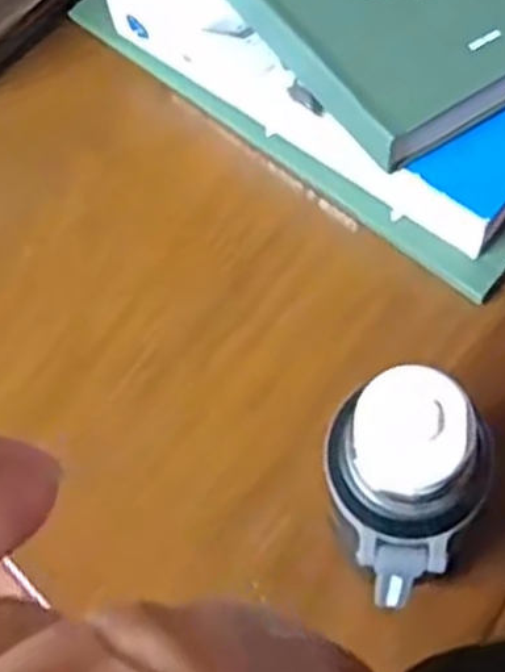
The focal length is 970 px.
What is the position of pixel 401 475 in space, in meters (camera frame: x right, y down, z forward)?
(0.067, 0.061, 0.445)

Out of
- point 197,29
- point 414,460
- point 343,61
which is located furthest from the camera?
point 197,29

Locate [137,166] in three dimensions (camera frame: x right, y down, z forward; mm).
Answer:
(-88, -130, 754)

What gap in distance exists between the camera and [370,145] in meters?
0.635

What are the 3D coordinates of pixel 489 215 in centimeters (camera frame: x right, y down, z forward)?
(15.8, -7.9, 63.5)

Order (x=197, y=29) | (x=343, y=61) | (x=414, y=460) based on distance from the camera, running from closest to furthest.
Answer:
(x=414, y=460) → (x=343, y=61) → (x=197, y=29)

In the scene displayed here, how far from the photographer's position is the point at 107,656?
0.069 m

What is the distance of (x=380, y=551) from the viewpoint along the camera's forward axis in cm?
47.9

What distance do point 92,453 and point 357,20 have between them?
33.3 centimetres

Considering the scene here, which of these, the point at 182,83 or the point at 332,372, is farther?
the point at 182,83

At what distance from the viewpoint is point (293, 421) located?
66.4cm

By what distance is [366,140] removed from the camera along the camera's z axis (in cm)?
63.4

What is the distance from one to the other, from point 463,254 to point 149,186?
24.5 centimetres

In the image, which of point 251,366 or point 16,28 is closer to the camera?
point 251,366

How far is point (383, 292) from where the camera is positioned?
685mm

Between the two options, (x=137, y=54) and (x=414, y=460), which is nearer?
(x=414, y=460)

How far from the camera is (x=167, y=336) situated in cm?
69.8

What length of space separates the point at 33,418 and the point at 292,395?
165 mm

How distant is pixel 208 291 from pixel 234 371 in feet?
0.215

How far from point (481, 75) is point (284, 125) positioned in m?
0.152

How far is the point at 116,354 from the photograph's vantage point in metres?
0.691

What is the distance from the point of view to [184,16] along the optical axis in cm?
72.1

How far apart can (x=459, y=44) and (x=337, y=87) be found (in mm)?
95
